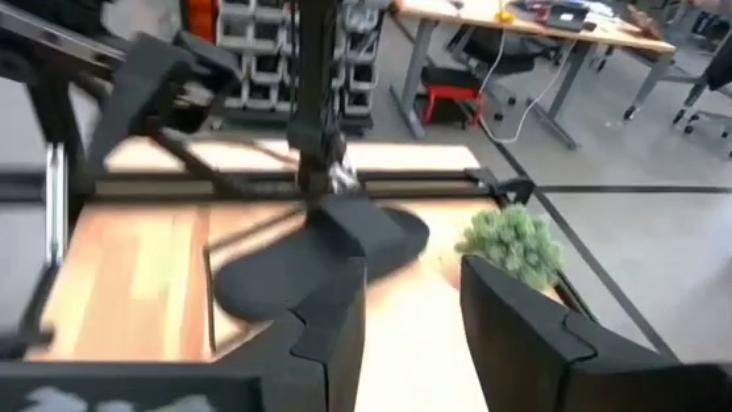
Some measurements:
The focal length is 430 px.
Give the depth of the spot at pixel [698, 191] relative to the camera. -> 9.1 feet
What is the depth value of the spot at pixel [328, 265]? -> 1.4 feet
Say the depth of the spot at pixel [150, 342]. -> 1.7 feet
Compute the depth of the spot at pixel [224, 33] in camera coordinates. -> 6.9 feet
what is distance of the spot at pixel [570, 157] to the camera -> 9.3 feet
The spot at pixel [698, 191] and the spot at pixel [224, 33]: distance? -> 10.2 feet
What's the distance to the spot at pixel [504, 166] from the camera position? -> 8.5 feet
